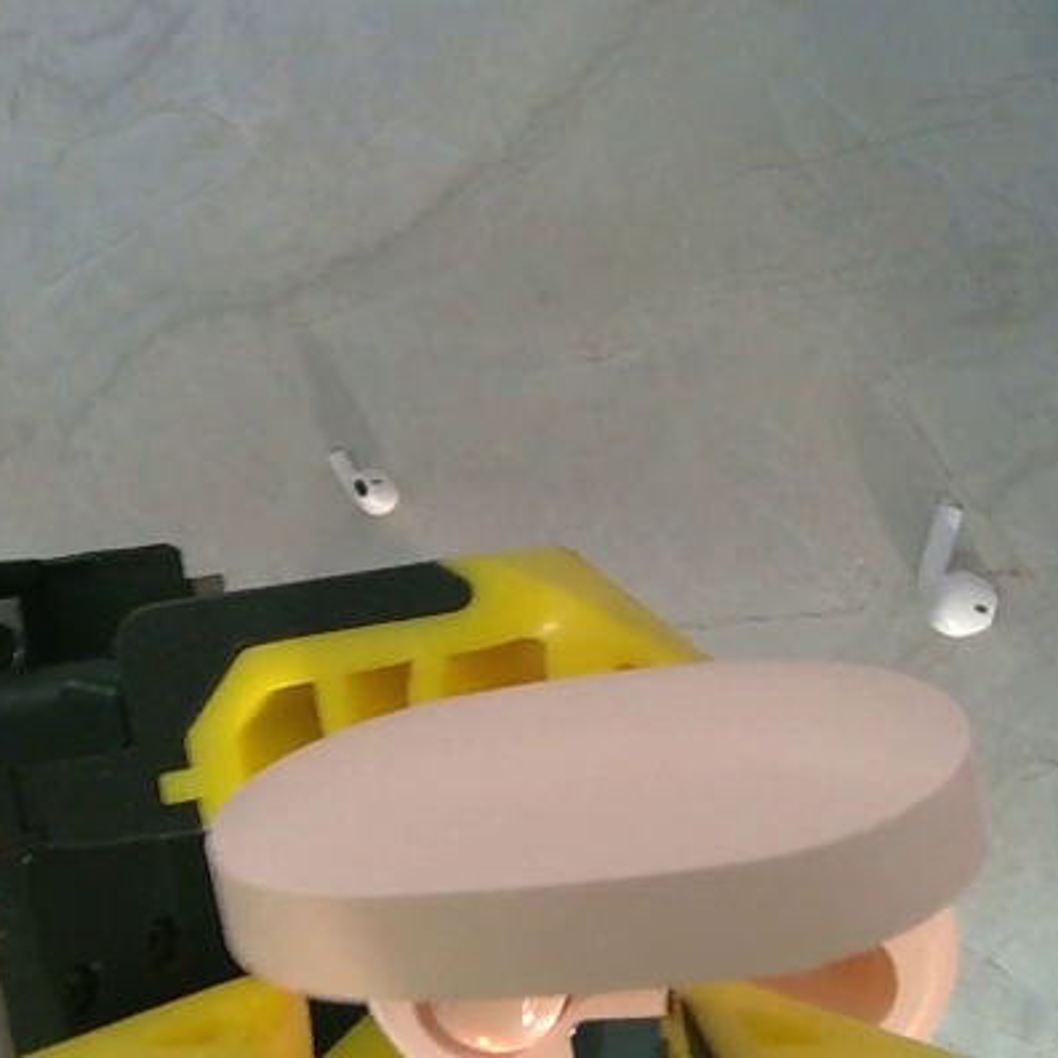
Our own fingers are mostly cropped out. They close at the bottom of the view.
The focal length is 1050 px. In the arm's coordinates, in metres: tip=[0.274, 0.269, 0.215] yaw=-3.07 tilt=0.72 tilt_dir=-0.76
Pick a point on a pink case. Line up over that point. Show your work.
Pink case: at (584, 819)
Going straight down, the gripper lands at: (549, 992)
Error right in the picture: about 0.019 m
Error up in the picture: about 0.021 m
Picture right, in the arm's axes = (cos(yaw), sin(yaw)) = (cos(-3.07), sin(-3.07)) = (-0.997, -0.072)
Picture up, in the arm's axes = (-sin(yaw), cos(yaw)) = (0.072, -0.997)
Move = error right * picture right + error up * picture up = 0.019 * (-0.997, -0.072) + 0.021 * (0.072, -0.997) = (-0.017, -0.022) m
Goal = tip + move = (0.274, 0.269) + (-0.017, -0.022) = (0.257, 0.247) m
Length of the move = sqrt((-0.017)^2 + (-0.022)^2) = 0.028 m
Lined up to begin with (within 0.02 m)? 0.028 >= 0.02, so no
